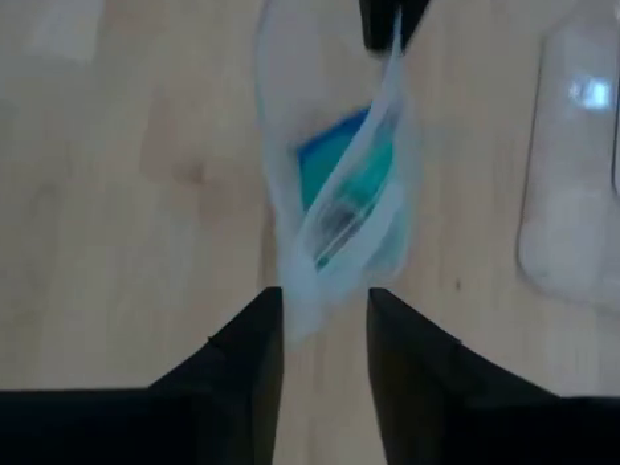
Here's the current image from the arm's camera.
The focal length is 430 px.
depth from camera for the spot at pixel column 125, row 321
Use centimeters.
I'd estimate 26.4 cm.

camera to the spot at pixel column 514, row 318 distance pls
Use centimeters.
32.5 cm, roughly.

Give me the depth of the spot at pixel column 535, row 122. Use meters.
Looks like 0.360 m.

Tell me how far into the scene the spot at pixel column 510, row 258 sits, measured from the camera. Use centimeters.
33.3 cm or so.

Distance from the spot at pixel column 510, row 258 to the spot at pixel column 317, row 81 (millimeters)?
roughly 196 mm

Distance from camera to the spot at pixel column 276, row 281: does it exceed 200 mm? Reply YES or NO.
YES

